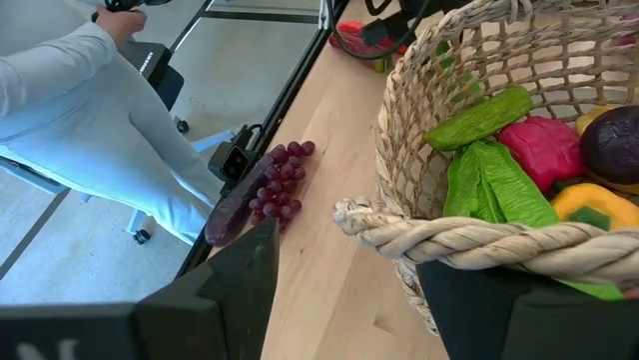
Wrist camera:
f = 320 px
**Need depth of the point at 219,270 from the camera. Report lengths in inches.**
2.7 in

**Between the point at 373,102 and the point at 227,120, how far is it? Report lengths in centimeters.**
138.8 cm

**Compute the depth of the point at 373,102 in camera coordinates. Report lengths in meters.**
0.475 m

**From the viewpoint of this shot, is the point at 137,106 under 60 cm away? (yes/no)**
no

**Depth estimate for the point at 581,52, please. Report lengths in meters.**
0.284 m

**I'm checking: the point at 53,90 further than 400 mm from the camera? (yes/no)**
yes

